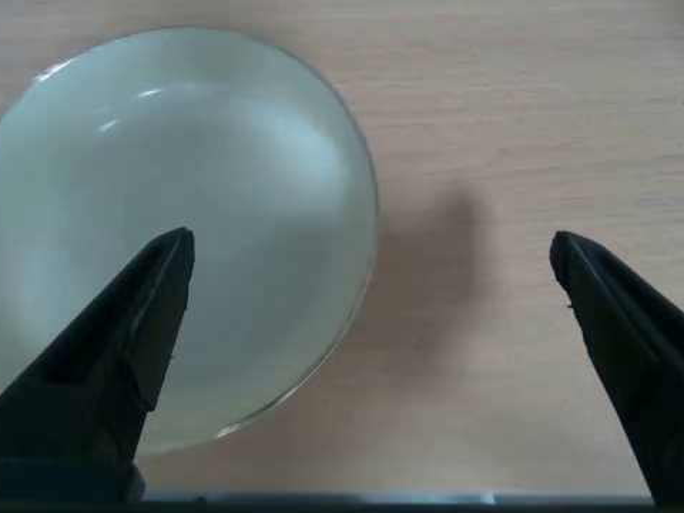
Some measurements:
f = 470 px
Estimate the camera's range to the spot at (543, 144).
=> ~170 millimeters
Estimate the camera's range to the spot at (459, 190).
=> ~166 millimeters
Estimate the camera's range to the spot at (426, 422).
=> ~142 millimeters
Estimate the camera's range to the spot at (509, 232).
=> ~160 millimeters
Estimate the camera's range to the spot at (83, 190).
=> ~178 millimeters
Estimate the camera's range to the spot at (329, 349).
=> ~151 millimeters
